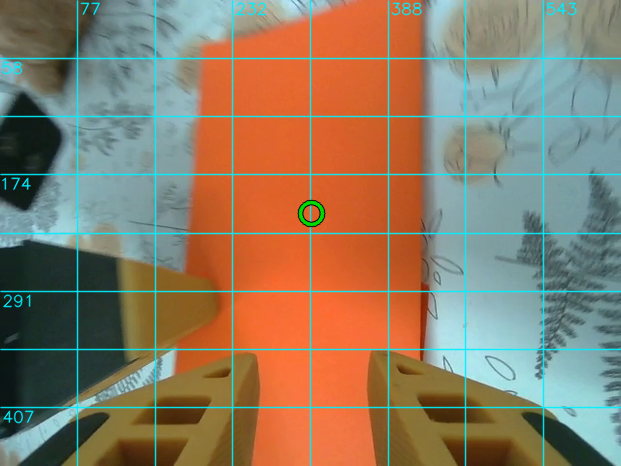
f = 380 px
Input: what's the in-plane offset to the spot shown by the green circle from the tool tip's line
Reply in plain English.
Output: In the plane perpendicular to the gripper's axis, the tool must move to align with the spot shown by the green circle by 0.1 cm to the left and 1.0 cm up.
